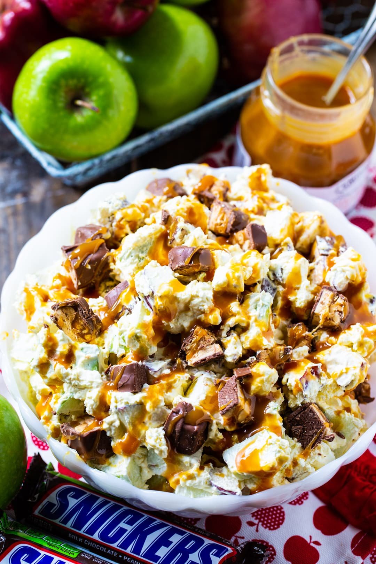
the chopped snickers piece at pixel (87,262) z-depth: 16.7 inches
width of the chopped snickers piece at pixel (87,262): 0.9 inches
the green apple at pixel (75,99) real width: 3.0 inches
